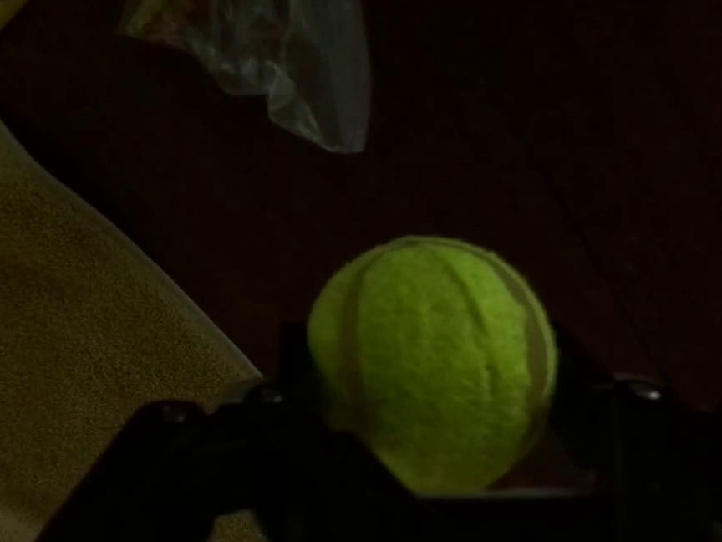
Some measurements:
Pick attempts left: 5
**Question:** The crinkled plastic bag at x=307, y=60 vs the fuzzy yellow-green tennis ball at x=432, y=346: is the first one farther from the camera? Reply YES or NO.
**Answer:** YES

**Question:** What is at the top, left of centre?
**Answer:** It is a clear, crinkled plastic bag.

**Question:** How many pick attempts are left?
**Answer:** 5 attempts

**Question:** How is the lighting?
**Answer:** The scene is very dim, with much of it in deep shadow.

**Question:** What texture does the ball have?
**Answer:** Fuzzy, felt-like

